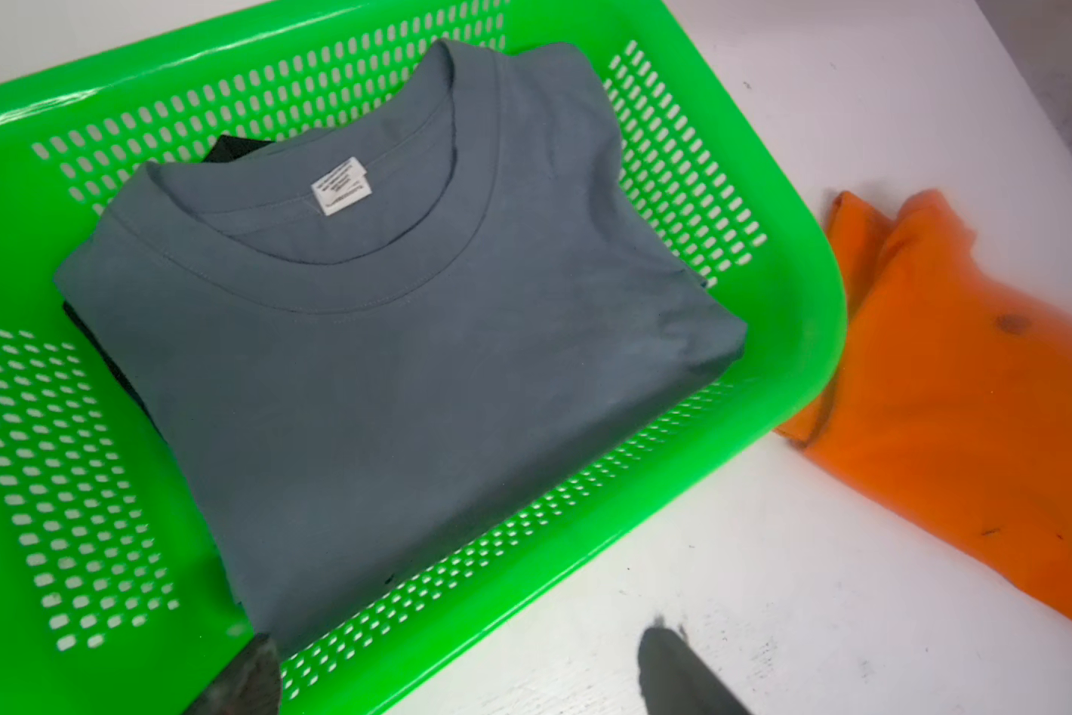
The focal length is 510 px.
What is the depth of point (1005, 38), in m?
0.540
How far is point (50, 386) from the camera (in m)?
0.222
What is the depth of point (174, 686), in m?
0.198
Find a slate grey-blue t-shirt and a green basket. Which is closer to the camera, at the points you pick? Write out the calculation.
Slate grey-blue t-shirt: pixel (383, 365), depth: about 25.0 cm
Green basket: pixel (96, 620), depth: about 18.7 cm
Comparison: 18.7 < 25.0
Answer: green basket
